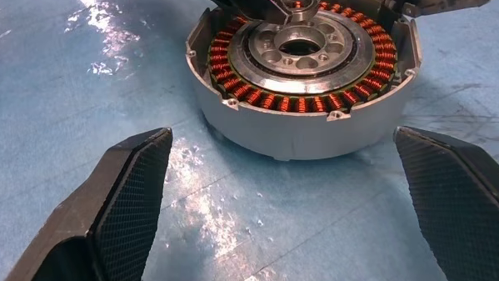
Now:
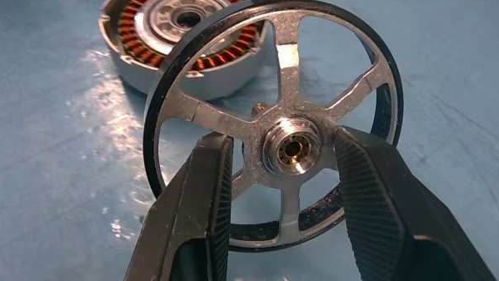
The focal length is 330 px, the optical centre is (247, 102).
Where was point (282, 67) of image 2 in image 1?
moved
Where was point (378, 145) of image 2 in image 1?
on the gripper
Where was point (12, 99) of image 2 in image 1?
[77, 161]
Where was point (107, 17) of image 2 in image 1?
[193, 53]
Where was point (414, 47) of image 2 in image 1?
out of view
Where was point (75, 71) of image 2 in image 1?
[152, 122]
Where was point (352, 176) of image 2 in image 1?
on the gripper
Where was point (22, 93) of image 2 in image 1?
[89, 153]
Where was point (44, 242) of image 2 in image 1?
out of view
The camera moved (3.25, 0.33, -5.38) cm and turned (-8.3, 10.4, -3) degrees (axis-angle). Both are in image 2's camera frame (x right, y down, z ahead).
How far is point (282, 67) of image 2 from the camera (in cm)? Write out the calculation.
Same point in image 1: it moved, so can't triangulate
Depth by eye ≈ 9.2 cm
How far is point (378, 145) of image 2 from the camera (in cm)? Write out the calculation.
Same point in image 1: it moves with the camera, so can't triangulate
Depth by eye ≈ 8.0 cm
